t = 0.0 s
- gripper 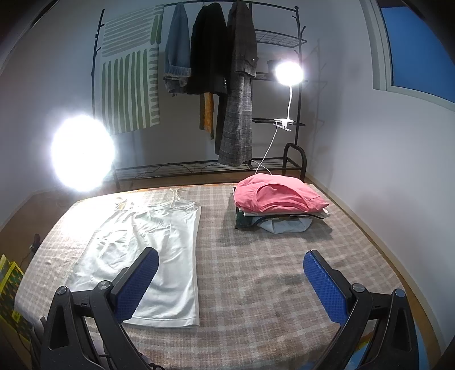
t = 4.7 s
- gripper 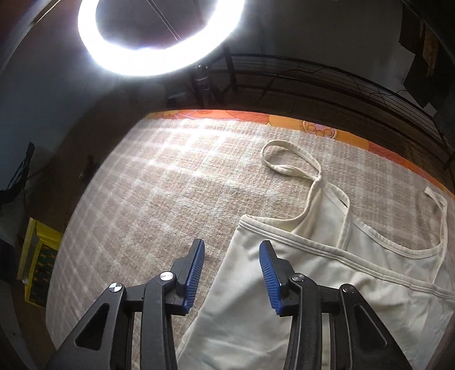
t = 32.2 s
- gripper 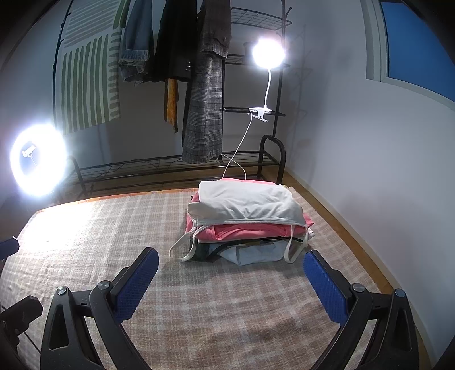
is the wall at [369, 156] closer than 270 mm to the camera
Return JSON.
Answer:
{"result": false}
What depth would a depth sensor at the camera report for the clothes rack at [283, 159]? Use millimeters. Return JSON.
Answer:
{"result_mm": 938}
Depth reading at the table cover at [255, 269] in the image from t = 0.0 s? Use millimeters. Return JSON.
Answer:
{"result_mm": 327}
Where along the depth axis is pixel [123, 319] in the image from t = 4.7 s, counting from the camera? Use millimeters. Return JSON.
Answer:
{"result_mm": 51}
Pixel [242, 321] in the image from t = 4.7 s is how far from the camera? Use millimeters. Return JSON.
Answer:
{"result_mm": 112}
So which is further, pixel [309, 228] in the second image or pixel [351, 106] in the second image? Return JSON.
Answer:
{"result": "pixel [351, 106] in the second image"}
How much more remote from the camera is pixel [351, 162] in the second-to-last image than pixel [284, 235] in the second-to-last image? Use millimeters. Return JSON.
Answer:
{"result_mm": 35}
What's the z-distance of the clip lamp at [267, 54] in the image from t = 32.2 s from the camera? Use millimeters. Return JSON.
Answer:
{"result_mm": 495}
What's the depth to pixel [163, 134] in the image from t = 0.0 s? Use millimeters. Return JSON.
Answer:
{"result_mm": 1403}
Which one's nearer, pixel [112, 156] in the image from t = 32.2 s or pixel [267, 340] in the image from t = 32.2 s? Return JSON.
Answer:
{"result": "pixel [267, 340] in the image from t = 32.2 s"}
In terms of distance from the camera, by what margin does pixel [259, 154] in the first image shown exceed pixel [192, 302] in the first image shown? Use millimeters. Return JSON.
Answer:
{"result_mm": 1350}
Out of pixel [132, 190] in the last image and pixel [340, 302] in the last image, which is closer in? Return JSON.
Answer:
{"result": "pixel [340, 302] in the last image"}
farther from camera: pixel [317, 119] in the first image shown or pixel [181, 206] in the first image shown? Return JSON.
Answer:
{"result": "pixel [317, 119] in the first image shown"}
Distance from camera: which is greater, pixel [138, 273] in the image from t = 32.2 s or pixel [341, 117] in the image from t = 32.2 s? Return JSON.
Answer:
{"result": "pixel [341, 117] in the image from t = 32.2 s"}
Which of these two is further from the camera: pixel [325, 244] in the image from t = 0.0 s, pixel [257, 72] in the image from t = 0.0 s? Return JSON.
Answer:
{"result": "pixel [257, 72] in the image from t = 0.0 s"}
